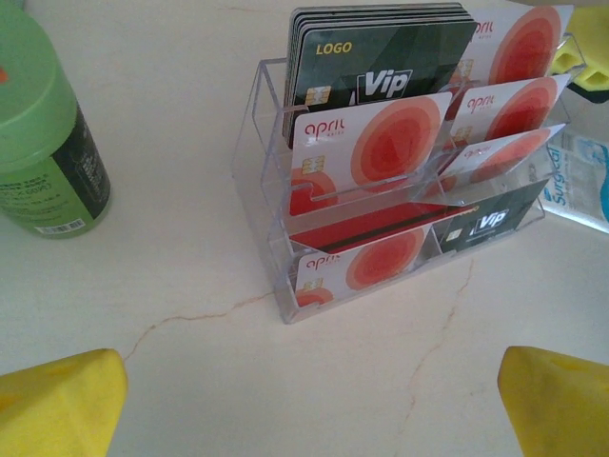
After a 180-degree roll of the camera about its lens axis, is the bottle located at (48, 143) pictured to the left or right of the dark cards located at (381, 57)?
right

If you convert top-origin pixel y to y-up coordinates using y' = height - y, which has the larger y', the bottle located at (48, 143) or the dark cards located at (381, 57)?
the dark cards

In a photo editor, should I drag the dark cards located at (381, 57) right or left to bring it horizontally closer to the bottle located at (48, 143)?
left

